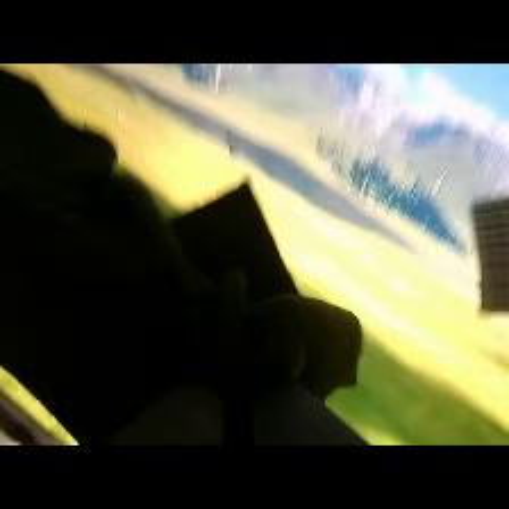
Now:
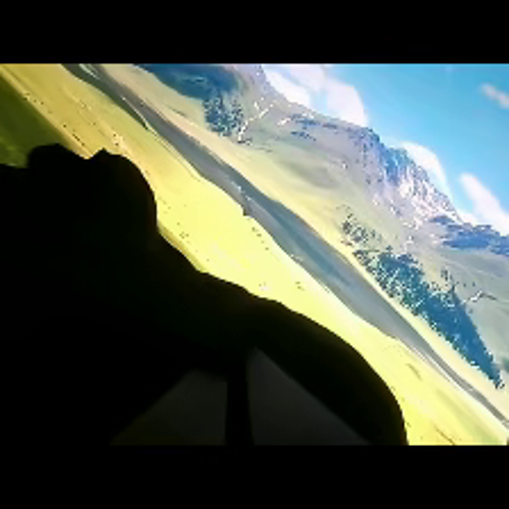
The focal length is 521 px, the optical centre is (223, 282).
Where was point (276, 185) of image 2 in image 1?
[256, 120]
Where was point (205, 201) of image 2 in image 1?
[200, 145]
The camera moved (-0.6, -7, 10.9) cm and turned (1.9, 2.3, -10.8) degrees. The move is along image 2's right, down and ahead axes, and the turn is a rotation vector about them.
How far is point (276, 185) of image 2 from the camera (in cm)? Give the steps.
In image 1: (256, 120)
Lens distortion: small
Corrected for the turn = (256, 120) rotated by (-1.9, -2.3, 10.8) degrees = (263, 146)
Shift in y = 146 − 185 = -39 px
Pixels from centre = 146 − 282 = -136 px
Depth = (focal length × move down − pixels from centre × move ahead) / shift = (521 × (-7) − (-136) × 10.9) / (-39) = (-3647 − (-1482.4)) / (-39) = -2164.6 / (-39) = 55.5 cm
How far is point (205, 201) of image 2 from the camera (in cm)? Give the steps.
In image 1: (200, 145)
Lens distortion: small
Corrected for the turn = (200, 145) rotated by (-1.9, -2.3, 10.8) degrees = (204, 159)
Shift in y = 159 − 201 = -42 px
Pixels from centre = 159 − 282 = -123 px
Depth = (focal length × move down − pixels from centre × move ahead) / shift = (521 × (-7) − (-123) × 10.9) / (-42) = (-3647 − (-1340.7)) / (-42) = -2306.3 / (-42) = 54.9 cm
